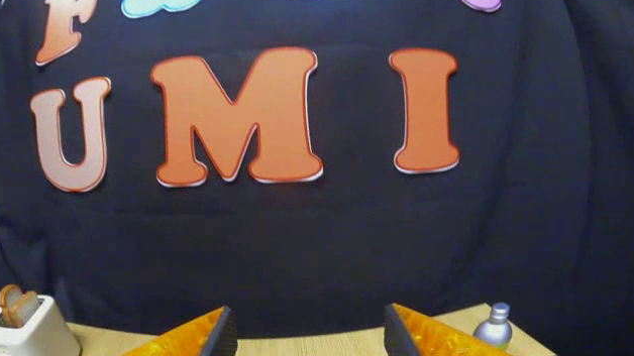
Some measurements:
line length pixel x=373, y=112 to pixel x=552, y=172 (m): 0.529
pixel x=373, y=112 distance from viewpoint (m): 0.678
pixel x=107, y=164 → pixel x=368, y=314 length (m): 0.768
